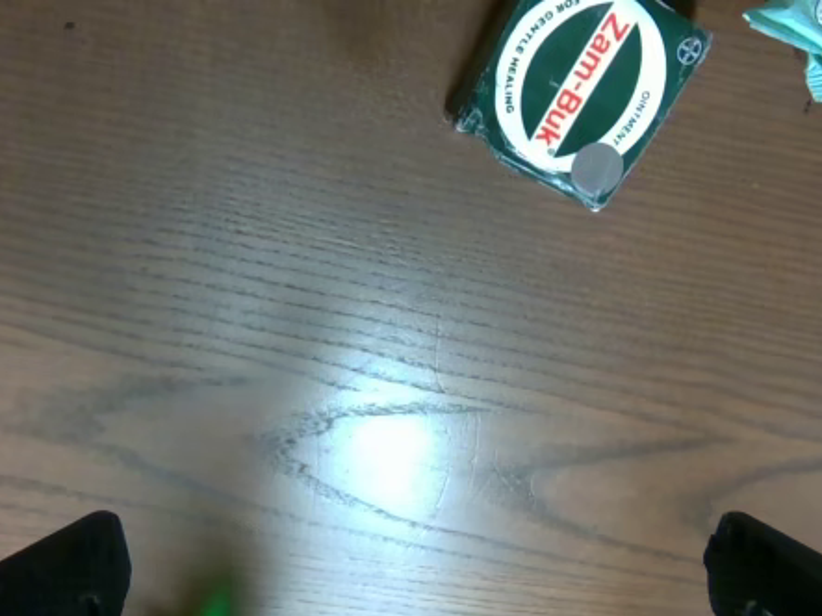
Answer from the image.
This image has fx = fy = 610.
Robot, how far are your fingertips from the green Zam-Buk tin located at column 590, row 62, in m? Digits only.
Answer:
0.160
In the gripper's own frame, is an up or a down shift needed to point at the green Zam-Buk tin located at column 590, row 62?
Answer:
up
